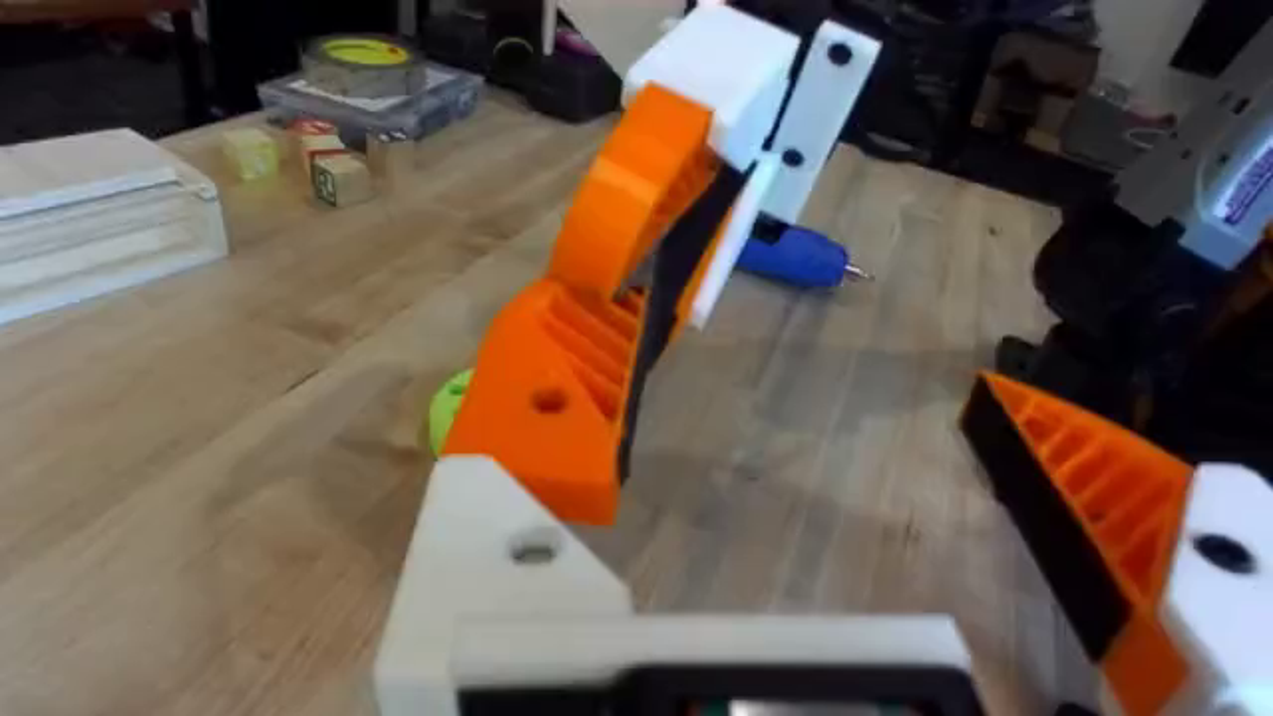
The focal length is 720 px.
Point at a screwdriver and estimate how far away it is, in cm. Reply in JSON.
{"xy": [802, 259], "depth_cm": 56.7}
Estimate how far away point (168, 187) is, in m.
0.464
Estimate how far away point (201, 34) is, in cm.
244.5
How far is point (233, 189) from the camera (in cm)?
56.4
